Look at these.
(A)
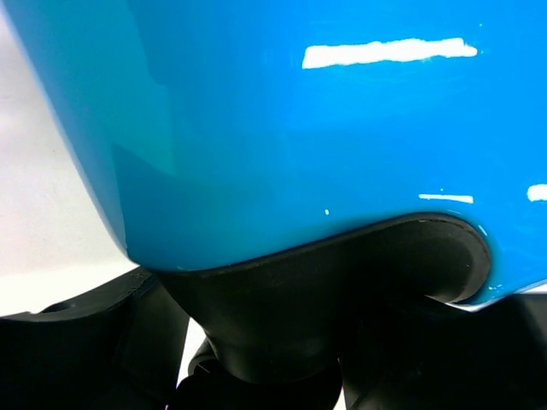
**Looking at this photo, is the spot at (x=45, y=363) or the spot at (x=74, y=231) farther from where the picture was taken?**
The more distant is the spot at (x=74, y=231).

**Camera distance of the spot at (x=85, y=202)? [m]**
Roughly 0.245 meters from the viewpoint.

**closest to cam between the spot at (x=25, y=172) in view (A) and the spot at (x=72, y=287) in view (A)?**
The spot at (x=25, y=172) in view (A) is closer.

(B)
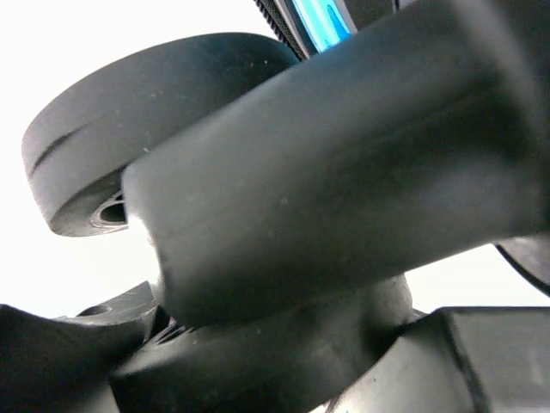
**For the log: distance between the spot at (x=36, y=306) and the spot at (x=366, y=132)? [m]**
My estimate is 0.334 meters.

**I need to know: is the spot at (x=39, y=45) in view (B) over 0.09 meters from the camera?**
Yes.

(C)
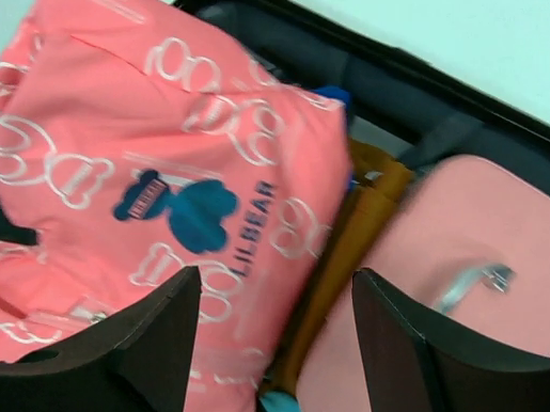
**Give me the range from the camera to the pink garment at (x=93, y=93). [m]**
0.222 meters, roughly.

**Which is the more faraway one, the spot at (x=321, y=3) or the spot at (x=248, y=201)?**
That's the spot at (x=321, y=3).

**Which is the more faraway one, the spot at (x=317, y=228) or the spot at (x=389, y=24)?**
The spot at (x=389, y=24) lies farther out.

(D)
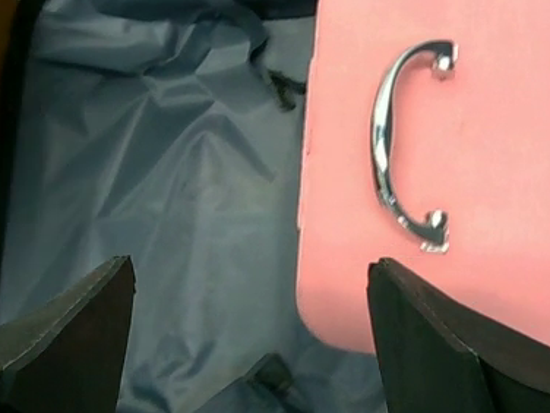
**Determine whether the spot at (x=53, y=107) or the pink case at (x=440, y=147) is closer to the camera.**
The pink case at (x=440, y=147) is in front.

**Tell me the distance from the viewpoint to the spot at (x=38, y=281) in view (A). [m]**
Roughly 0.259 meters from the viewpoint.

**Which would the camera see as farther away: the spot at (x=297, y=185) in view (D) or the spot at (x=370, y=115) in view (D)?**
The spot at (x=297, y=185) in view (D) is farther.

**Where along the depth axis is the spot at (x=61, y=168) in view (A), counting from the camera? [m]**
Maybe 0.234 meters.

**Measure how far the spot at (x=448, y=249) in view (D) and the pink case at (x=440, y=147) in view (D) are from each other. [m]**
Close to 0.046 meters.

